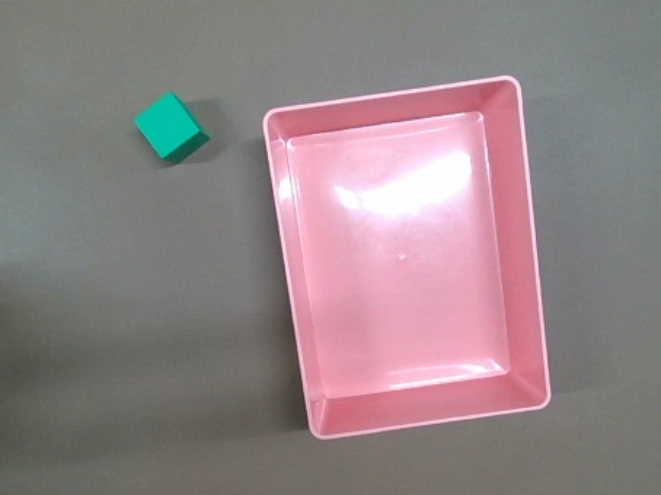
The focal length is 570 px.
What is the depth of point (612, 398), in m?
0.66
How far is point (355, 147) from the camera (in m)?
0.61
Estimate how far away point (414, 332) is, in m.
0.64
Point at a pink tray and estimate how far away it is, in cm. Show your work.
Pixel: (302, 318)
Edges: (389, 94), (435, 422)
Apparent span = √((435 - 389)² + (422 - 94)²) = 331 px
Physical span ≈ 32.5 cm
Depth = focal length × physical span / apparent span = 570 × 32.5 / 331 = 56.0 cm
